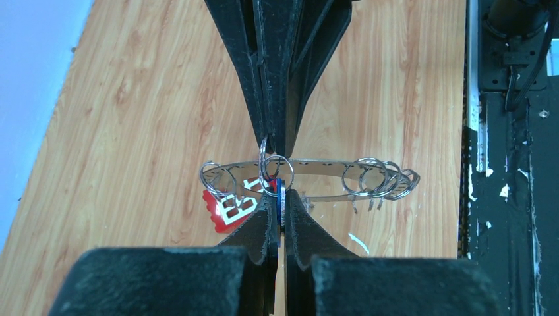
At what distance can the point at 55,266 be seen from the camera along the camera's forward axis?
460mm

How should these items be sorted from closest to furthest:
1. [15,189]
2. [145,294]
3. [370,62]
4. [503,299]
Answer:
[145,294], [503,299], [370,62], [15,189]

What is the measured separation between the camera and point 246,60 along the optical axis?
10.8 centimetres

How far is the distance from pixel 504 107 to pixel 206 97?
0.422m

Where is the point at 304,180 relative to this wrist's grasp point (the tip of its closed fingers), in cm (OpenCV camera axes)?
(2.9, 1.0, 24.2)

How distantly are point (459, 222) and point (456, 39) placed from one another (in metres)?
0.249

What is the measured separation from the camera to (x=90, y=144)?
0.506 m

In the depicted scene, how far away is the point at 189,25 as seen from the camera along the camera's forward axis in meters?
0.519

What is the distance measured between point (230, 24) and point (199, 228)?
36.1 centimetres

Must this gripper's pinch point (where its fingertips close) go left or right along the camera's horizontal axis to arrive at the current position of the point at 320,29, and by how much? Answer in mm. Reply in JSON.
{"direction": "right", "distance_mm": 18}

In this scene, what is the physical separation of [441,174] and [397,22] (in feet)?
0.765

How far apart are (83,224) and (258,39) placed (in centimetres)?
50.8

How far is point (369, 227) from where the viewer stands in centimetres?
35.7

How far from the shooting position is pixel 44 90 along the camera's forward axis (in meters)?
0.552

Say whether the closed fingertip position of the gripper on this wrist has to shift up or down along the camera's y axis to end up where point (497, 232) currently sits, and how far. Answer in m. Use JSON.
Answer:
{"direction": "down", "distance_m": 0.065}

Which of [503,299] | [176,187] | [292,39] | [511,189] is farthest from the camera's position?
[176,187]

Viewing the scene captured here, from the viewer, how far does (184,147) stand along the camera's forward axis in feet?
1.491

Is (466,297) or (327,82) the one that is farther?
(327,82)

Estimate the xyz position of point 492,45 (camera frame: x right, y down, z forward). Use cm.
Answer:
(27.2, -15.2, 36.9)

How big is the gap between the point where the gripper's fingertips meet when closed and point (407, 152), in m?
0.273

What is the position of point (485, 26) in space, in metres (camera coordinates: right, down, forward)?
(0.268, -0.180, 0.375)

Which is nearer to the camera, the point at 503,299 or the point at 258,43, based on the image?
the point at 258,43

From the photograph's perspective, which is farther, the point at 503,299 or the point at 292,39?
the point at 503,299

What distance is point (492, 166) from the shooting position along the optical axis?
1.118ft

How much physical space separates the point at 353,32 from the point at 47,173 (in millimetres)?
586

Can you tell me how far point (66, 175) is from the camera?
1.646 feet

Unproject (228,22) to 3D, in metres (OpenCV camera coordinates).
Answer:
(-0.020, -0.050, 0.102)
